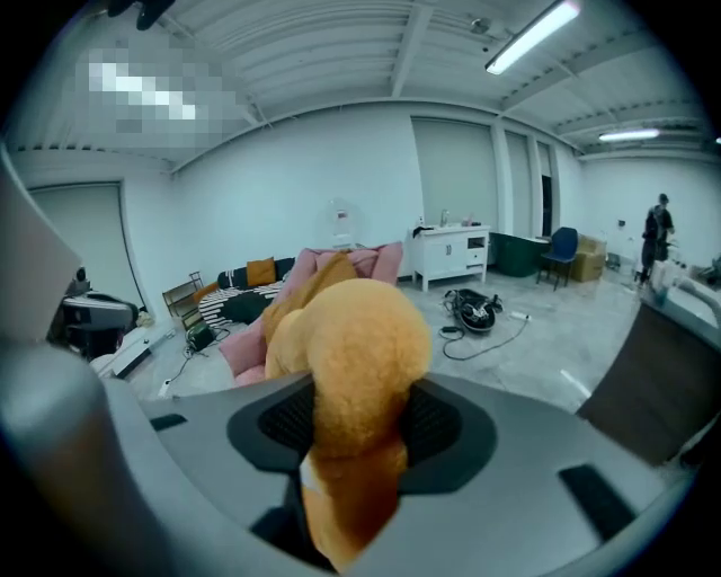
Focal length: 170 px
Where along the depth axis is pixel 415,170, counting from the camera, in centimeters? 202.6
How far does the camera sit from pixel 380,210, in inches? 86.4
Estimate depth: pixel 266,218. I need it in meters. 2.157
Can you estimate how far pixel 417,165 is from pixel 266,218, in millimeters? 2262
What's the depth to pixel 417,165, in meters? 2.000
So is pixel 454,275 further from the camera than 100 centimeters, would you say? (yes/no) Yes.
